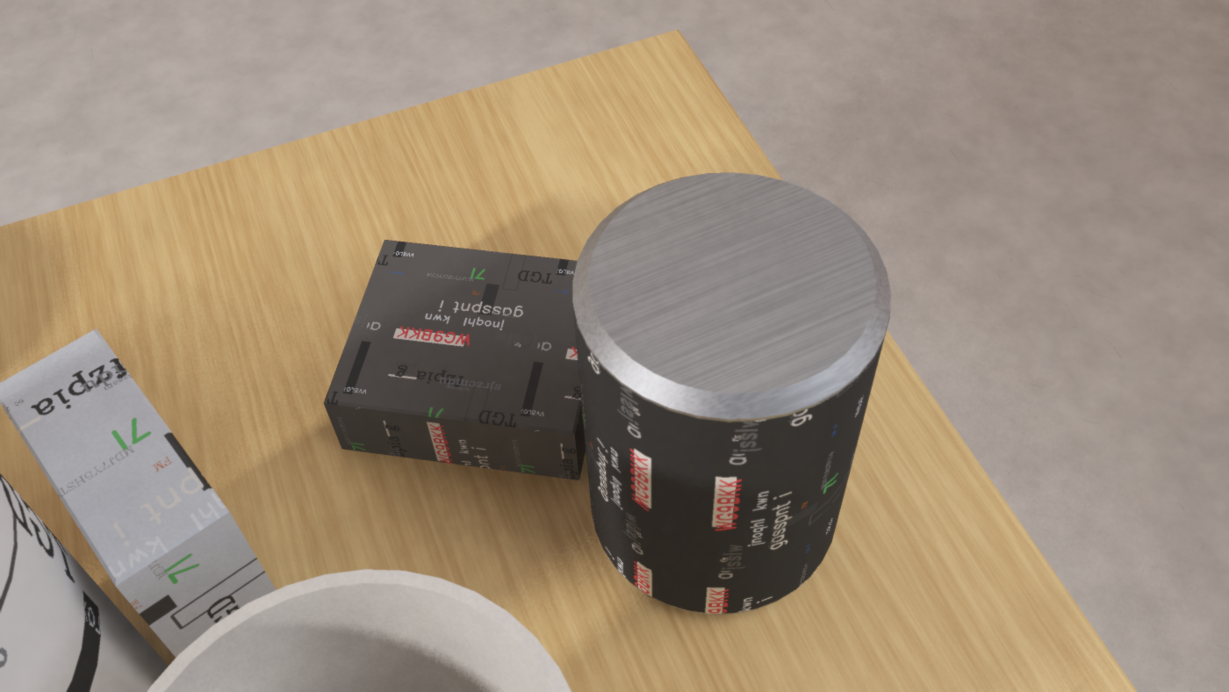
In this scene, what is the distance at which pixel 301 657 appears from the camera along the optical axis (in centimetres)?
25.3

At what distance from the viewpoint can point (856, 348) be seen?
26.2cm

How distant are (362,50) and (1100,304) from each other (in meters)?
1.081

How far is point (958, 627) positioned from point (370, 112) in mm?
1465

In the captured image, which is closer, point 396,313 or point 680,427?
point 680,427

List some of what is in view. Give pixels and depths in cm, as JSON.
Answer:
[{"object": "box", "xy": [133, 491], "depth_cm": 26.9}]

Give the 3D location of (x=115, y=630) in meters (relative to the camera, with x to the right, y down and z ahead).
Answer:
(-0.119, 0.068, 0.285)

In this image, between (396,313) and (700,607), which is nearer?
(700,607)

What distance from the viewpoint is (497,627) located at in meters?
0.236

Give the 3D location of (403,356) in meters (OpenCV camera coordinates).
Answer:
(-0.065, 0.003, 0.365)

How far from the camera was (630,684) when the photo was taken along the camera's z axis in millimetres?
331

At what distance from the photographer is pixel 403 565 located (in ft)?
1.162

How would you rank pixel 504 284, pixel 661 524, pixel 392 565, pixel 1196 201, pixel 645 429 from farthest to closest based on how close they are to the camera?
pixel 1196 201 > pixel 504 284 > pixel 392 565 > pixel 661 524 > pixel 645 429

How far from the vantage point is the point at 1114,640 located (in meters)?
1.186

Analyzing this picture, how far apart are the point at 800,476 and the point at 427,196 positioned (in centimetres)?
21.6

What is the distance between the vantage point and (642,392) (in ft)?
0.854

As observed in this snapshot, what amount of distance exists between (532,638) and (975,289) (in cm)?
131.2

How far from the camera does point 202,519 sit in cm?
26.4
